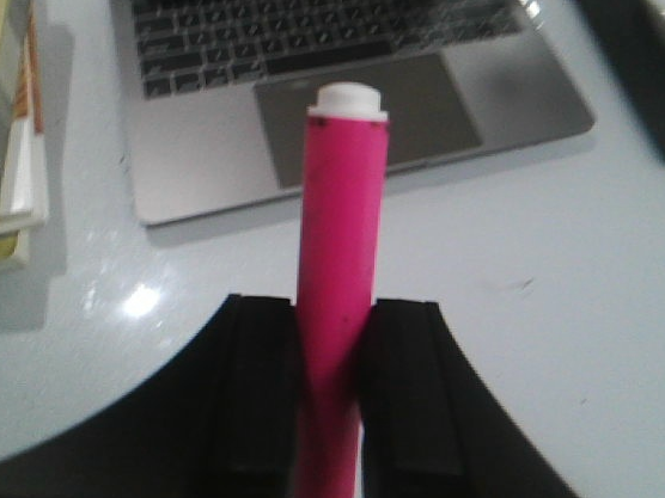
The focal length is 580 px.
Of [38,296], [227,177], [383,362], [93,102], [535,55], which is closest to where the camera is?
[383,362]

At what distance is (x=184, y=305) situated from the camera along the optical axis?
12.92 inches

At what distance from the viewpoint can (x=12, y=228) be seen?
317 millimetres

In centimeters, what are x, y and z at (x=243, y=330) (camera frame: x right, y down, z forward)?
(-1.6, 1.4, 10.3)

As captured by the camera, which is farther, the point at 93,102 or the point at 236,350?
the point at 93,102

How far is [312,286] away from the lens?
10.5cm

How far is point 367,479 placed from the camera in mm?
96

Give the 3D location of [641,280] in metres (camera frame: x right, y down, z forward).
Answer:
(0.184, 0.018, 0.354)

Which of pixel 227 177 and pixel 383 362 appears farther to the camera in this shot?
pixel 227 177

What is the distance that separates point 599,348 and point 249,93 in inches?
10.42

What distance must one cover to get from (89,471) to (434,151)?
0.34m

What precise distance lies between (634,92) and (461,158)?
15.1 centimetres

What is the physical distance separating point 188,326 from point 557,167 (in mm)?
256

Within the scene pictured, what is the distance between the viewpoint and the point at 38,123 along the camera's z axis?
1.159 ft

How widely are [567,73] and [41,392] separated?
0.39 metres

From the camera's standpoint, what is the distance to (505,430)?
0.269 feet

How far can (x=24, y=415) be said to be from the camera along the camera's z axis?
297mm

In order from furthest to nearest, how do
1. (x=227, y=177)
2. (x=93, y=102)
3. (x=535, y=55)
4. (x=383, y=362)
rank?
(x=535, y=55), (x=93, y=102), (x=227, y=177), (x=383, y=362)

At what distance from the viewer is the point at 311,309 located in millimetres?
106

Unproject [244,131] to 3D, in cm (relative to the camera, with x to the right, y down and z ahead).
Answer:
(-5.7, -7.5, 37.4)

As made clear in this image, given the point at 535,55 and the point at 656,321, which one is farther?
the point at 535,55

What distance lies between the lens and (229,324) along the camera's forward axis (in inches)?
4.12

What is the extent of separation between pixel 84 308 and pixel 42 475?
279 millimetres
